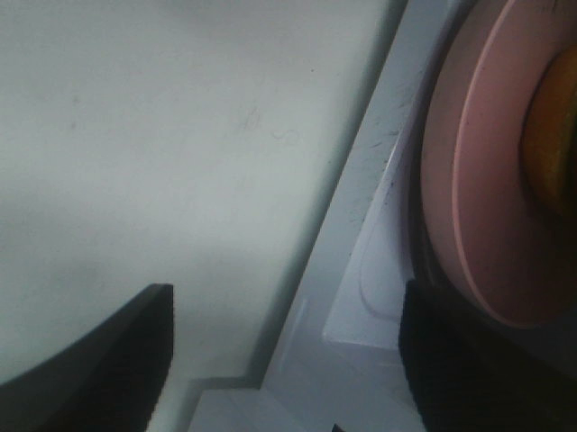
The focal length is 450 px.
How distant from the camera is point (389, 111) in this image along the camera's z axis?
0.754 feet

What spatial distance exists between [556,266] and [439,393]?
0.249 meters

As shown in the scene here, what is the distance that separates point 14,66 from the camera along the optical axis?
16.0 cm

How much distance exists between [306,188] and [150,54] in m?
0.106

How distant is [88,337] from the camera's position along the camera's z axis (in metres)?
0.088

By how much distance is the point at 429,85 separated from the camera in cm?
22.3

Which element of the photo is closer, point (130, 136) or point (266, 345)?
point (130, 136)

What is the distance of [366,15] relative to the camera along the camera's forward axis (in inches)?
9.80

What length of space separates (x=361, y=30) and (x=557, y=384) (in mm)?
215

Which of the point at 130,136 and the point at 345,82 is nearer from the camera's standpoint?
the point at 130,136

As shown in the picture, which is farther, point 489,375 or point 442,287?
point 442,287

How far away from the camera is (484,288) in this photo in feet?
0.793

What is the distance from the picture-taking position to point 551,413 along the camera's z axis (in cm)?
6.3

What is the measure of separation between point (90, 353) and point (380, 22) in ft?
0.763

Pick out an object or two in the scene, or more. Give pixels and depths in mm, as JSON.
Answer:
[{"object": "burger", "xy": [552, 135], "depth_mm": 261}, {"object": "microwave sill", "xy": [361, 271], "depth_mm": 229}, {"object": "plate", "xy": [487, 180], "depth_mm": 266}]

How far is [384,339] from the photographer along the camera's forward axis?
0.249 meters

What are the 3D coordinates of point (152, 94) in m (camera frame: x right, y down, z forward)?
(-0.057, -0.044, 0.189)

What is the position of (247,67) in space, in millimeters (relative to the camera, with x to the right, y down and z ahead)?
(-20, -62, 213)
